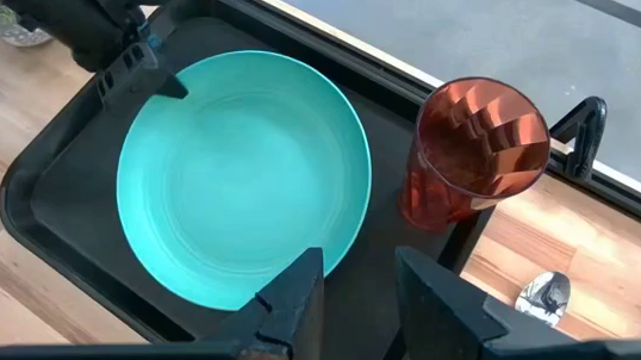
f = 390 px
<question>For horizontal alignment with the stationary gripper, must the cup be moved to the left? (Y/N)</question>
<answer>Y</answer>
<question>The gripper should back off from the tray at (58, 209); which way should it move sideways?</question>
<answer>right</answer>
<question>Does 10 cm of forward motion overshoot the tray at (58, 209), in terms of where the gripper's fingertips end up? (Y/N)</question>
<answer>N</answer>
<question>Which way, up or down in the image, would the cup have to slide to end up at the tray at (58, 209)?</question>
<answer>down</answer>
